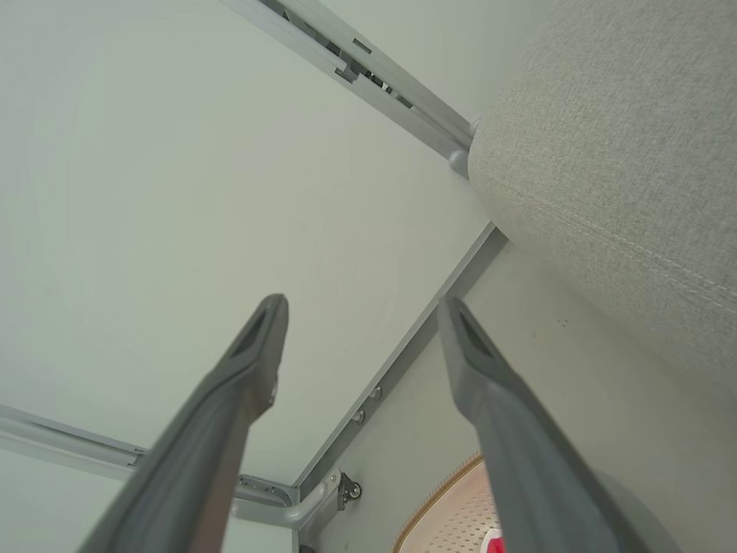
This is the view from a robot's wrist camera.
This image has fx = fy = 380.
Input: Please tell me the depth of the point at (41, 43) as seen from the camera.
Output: 53.4 cm
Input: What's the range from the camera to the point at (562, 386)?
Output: 58.2 cm
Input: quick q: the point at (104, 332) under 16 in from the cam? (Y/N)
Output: N
